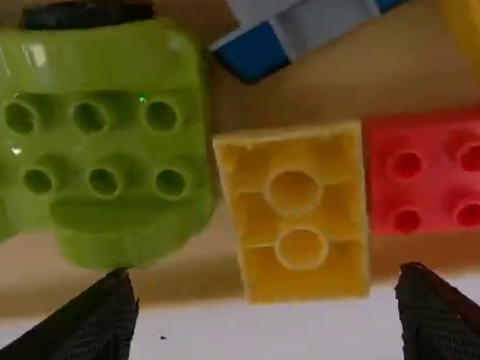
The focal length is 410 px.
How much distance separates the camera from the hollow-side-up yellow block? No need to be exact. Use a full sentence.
The hollow-side-up yellow block has a depth from the camera of 0.10 meters.
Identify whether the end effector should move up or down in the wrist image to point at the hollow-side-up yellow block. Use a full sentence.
Per the wrist feed, pointing the jaws at the hollow-side-up yellow block needs a move up.
